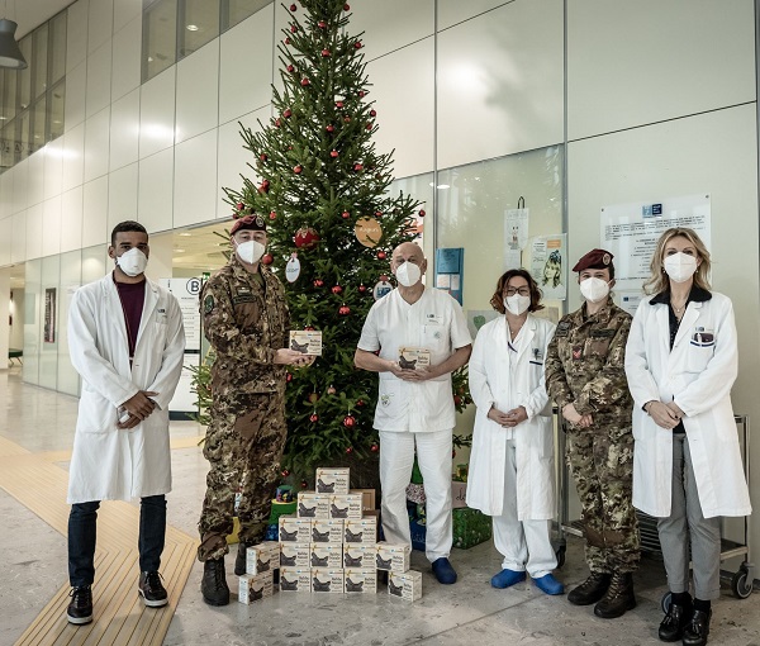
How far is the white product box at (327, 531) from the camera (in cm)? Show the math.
Edges: (311, 531), (343, 532)
True size ≈ 15.8 cm
Size in pixels = √((343 − 311)² + (532 − 531)²) = 32 px
Focal length ≈ 650 px
Distance = focal length × true size ÷ size in pixels = 650 × 15.8 ÷ 32 = 320.9 cm
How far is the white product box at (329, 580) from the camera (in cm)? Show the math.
Edges: (311, 580), (343, 580)
True size ≈ 16.0 cm
Size in pixels = 343 − 311 = 32 px
Distance = focal length × true size ÷ size in pixels = 650 × 16.0 ÷ 32 = 325.0 cm
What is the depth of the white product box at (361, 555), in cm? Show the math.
Edges: (343, 556), (376, 556)
True size ≈ 16.3 cm
Size in pixels = 376 − 343 = 33 px
Distance = focal length × true size ÷ size in pixels = 650 × 16.3 ÷ 33 = 321.1 cm
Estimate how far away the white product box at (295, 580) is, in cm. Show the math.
Edges: (279, 579), (310, 579)
True size ≈ 15.5 cm
Size in pixels = 310 − 279 = 31 px
Distance = focal length × true size ÷ size in pixels = 650 × 15.5 ÷ 31 = 325.0 cm
